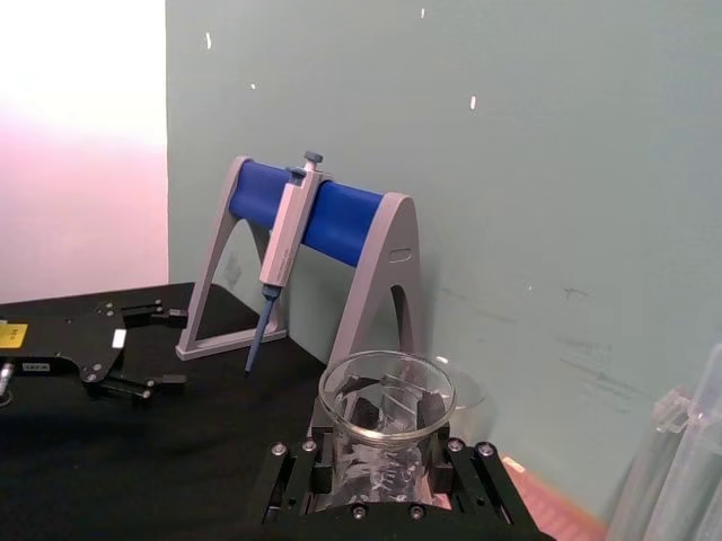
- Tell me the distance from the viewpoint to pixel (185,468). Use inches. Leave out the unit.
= 16.2
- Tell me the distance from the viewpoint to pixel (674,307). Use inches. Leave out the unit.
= 12.1
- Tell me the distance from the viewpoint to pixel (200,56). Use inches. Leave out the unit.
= 33.1
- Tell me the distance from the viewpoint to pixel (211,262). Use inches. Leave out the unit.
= 22.6
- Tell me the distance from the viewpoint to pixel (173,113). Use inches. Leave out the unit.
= 38.6
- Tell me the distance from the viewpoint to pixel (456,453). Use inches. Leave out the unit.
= 5.5
